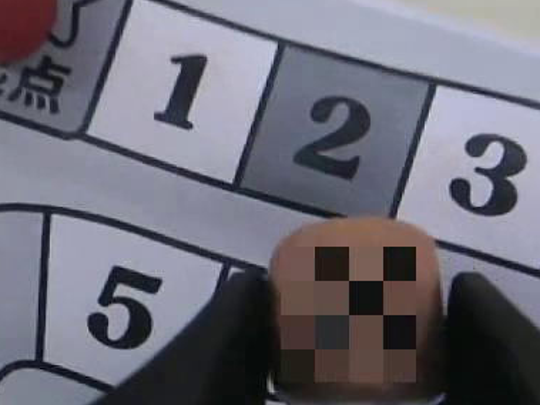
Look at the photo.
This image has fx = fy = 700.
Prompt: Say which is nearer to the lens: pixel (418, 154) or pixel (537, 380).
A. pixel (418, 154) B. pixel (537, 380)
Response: B.

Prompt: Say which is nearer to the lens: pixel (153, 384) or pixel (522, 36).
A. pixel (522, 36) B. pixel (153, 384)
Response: B.

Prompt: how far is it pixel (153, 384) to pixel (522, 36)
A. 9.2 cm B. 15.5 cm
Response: B.

